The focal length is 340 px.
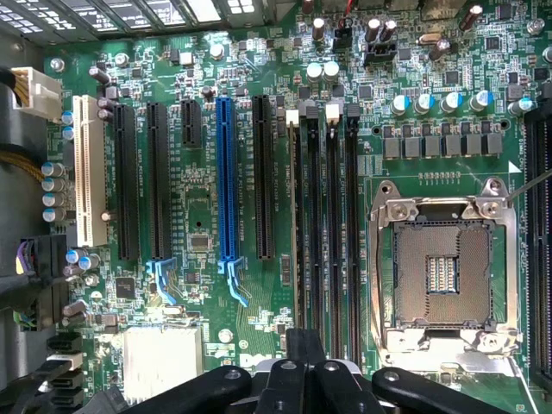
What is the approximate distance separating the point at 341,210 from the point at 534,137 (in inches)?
4.17

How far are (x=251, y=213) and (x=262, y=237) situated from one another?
1.6 centimetres

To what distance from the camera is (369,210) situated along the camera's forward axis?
0.188 meters

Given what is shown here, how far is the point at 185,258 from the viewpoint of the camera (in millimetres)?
201

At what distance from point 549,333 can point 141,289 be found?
0.227 metres

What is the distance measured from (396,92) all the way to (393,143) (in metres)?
0.030

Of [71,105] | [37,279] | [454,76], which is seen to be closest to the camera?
[37,279]

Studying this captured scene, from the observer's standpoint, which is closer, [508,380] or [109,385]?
[508,380]

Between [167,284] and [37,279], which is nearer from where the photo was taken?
[37,279]

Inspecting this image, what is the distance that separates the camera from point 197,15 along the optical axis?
7.23 inches

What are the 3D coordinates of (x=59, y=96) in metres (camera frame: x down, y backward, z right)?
(-0.070, -0.204, -0.131)

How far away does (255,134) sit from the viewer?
18.7cm

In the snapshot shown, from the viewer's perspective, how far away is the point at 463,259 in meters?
0.181

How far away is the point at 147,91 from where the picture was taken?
20.2 cm

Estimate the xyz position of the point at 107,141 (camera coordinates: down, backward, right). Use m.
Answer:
(-0.042, -0.204, -0.102)

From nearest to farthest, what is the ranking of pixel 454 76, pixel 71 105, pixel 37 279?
pixel 37 279, pixel 454 76, pixel 71 105

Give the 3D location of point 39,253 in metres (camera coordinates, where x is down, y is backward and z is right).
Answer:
(0.024, -0.189, -0.133)

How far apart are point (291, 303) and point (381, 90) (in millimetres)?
129

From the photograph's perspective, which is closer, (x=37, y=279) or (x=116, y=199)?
(x=37, y=279)

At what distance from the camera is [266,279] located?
19.5 centimetres

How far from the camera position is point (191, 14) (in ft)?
0.598

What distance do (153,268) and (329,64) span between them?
14.7 cm

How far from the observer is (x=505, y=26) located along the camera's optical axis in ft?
0.586
